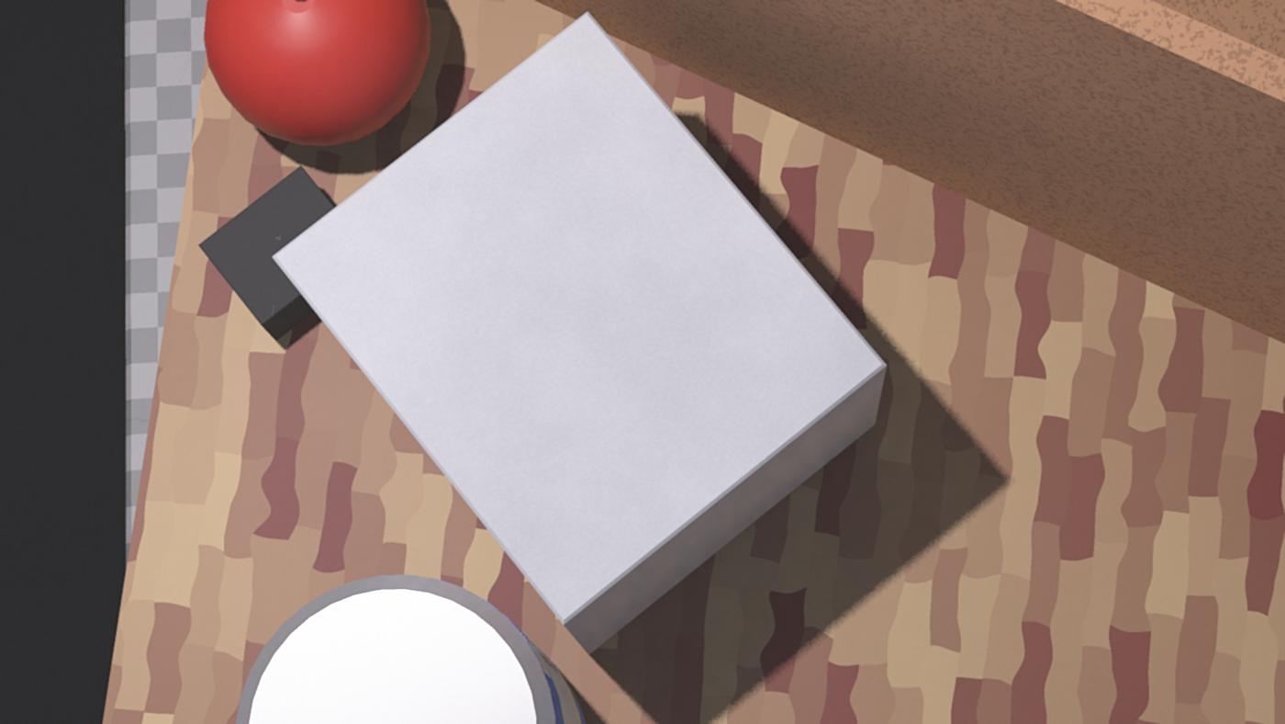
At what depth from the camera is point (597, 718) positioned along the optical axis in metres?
0.681

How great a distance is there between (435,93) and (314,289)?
114mm

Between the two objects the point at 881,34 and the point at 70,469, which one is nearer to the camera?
the point at 881,34

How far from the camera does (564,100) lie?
63.1 cm

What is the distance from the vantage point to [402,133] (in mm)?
717

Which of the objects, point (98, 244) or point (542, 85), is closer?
point (542, 85)

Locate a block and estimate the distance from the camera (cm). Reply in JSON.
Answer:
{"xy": [260, 241], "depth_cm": 69.1}

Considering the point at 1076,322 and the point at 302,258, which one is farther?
the point at 1076,322

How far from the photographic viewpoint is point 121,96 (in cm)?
146.9

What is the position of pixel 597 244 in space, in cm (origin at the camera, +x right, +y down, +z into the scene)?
(-1.1, -2.9, 62.3)

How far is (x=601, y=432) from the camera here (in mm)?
613

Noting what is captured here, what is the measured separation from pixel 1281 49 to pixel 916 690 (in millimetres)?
206

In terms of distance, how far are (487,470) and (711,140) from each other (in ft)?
0.476

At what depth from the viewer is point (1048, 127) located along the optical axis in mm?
616

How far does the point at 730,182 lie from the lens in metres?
0.624

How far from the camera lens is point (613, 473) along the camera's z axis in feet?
2.004

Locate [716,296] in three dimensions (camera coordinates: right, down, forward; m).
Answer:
(0.018, -0.016, 0.618)

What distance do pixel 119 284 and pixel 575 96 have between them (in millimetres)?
863
